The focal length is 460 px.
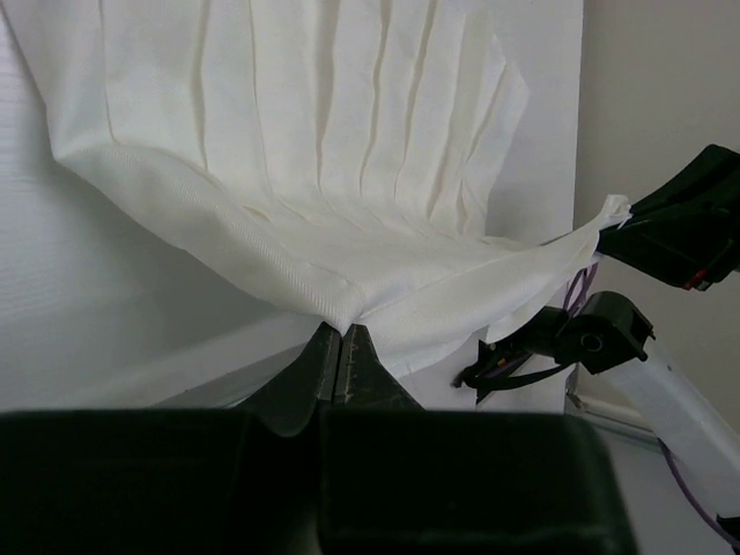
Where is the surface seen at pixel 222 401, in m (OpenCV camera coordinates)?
(-0.085, 0.073, 0.277)

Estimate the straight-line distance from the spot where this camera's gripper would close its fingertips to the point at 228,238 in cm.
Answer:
6.4

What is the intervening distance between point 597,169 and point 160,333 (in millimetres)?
716

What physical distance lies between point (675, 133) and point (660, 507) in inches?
24.53

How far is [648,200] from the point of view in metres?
0.35

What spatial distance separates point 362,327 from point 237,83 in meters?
0.18

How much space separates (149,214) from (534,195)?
1.688 ft

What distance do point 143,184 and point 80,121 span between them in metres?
0.04

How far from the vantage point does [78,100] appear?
19.1 centimetres

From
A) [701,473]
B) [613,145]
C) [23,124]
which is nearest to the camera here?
[23,124]

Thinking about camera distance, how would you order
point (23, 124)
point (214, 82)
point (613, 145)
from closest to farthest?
point (23, 124) → point (214, 82) → point (613, 145)

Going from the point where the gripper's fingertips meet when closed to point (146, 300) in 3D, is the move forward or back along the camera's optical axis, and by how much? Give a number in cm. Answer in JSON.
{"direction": "forward", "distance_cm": 8.2}

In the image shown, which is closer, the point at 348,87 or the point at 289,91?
the point at 289,91

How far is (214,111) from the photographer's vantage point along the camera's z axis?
0.789 ft

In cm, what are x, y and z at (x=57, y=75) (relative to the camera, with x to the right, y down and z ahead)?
(-12.5, -8.5, 18.5)

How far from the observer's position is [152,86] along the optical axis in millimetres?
216

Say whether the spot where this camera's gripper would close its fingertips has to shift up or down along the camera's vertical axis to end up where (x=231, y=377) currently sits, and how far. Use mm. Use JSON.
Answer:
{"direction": "down", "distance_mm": 42}

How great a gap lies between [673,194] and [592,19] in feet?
1.58

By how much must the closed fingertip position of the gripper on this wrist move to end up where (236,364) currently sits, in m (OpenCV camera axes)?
(-0.072, 0.034, 0.130)

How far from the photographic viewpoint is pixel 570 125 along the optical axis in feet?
2.14

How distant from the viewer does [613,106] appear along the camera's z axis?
27.16 inches

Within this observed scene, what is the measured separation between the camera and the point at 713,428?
46.2 cm

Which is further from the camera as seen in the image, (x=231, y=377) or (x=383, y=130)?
(x=383, y=130)

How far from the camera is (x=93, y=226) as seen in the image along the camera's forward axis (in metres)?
0.21

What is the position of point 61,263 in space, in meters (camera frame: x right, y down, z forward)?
(-0.134, -0.008, 0.201)

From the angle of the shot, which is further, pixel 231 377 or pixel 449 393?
pixel 449 393

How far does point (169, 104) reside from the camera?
223 millimetres
